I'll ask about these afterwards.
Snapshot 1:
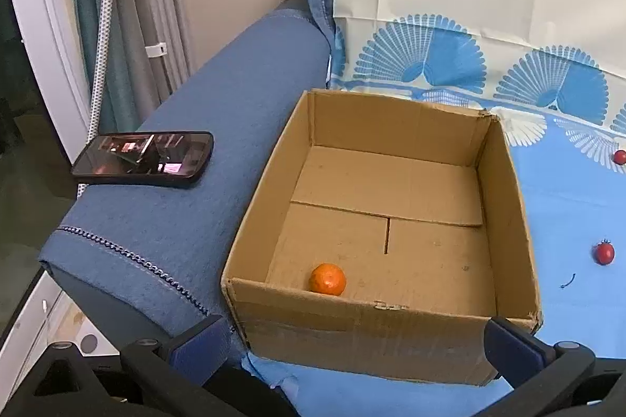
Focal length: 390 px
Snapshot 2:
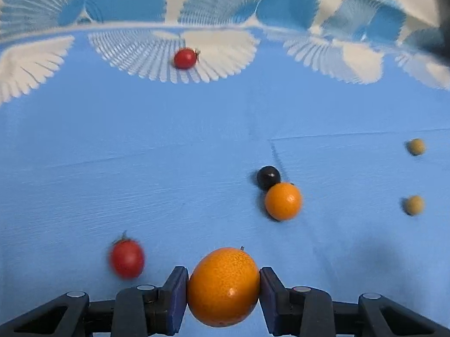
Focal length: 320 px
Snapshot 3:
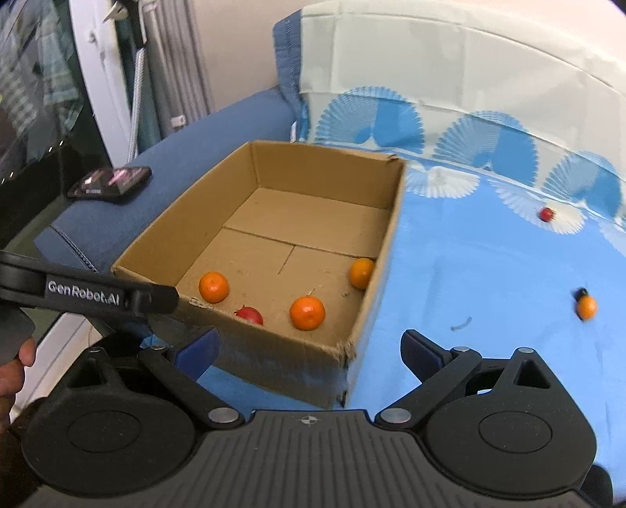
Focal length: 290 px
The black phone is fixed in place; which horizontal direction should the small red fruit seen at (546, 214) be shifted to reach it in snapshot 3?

Left

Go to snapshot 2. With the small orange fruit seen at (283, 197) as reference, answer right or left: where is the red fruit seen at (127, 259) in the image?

Left

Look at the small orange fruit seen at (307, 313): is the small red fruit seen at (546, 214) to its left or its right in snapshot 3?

Right

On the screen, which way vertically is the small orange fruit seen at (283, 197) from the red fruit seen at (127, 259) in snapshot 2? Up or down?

Up

